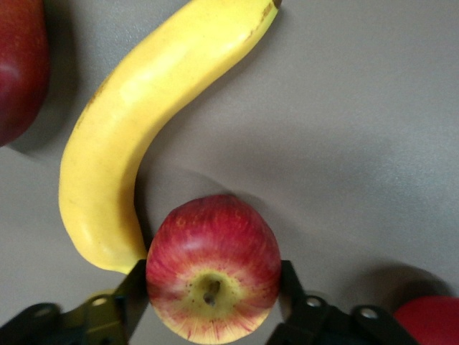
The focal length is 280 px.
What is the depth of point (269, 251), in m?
0.14
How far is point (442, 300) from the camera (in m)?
0.16
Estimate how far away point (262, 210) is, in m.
0.18
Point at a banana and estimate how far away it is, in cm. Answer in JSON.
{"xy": [206, 37], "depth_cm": 12.8}
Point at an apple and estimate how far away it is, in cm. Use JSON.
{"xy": [214, 256], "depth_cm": 12.7}
